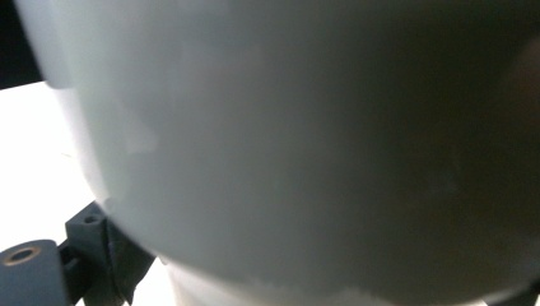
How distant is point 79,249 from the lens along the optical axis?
0.071 m

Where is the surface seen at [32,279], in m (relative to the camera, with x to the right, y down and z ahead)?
(-0.050, 0.026, 0.058)

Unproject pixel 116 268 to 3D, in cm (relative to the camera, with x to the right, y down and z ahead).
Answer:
(-4.0, 3.0, 7.3)

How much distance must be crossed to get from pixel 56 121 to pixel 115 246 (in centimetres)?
40.7

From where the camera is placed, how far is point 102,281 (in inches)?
2.85

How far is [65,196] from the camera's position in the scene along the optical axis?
251 mm

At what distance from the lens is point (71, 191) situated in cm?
25.7

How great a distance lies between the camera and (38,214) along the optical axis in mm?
229

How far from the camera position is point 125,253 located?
0.246ft

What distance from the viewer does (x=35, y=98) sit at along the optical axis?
44.8cm

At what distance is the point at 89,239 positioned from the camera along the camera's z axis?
2.75 inches

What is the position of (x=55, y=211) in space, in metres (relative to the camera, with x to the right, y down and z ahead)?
(-0.182, 0.049, 0.234)

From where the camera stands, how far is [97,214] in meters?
0.073
